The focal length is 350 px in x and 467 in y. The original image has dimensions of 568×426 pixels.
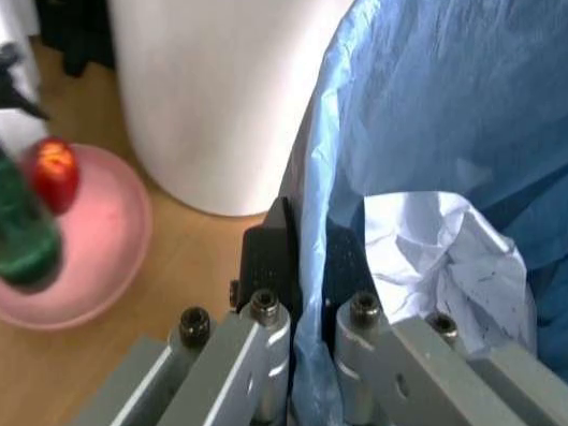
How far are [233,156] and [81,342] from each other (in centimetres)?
24.8

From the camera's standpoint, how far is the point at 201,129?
0.422 metres

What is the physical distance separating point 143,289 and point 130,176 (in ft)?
0.405

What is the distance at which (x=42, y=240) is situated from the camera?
1.175ft

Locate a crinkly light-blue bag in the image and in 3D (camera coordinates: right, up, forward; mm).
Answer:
(440, 120), at (89, 39, 202)

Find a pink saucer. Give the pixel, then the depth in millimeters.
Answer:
[107,243], 439 millimeters

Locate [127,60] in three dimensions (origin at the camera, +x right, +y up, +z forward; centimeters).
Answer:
(-20.2, 14.8, 43.6)

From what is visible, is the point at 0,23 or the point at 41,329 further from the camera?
the point at 41,329

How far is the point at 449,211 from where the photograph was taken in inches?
8.82

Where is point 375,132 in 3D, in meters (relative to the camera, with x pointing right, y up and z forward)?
(0.051, 0.033, 0.195)

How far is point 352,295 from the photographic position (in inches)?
3.95

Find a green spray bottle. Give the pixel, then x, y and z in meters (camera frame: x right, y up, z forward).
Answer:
[5,201], at (-0.268, 0.009, 0.316)

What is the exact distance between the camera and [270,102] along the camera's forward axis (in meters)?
0.392

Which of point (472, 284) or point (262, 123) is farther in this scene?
point (262, 123)

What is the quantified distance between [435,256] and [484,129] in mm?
66

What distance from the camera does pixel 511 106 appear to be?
193 millimetres

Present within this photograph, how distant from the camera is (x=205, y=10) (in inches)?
12.97

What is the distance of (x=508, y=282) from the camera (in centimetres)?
22.0

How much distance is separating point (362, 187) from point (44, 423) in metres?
0.376

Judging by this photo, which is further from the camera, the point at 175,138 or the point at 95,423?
the point at 175,138
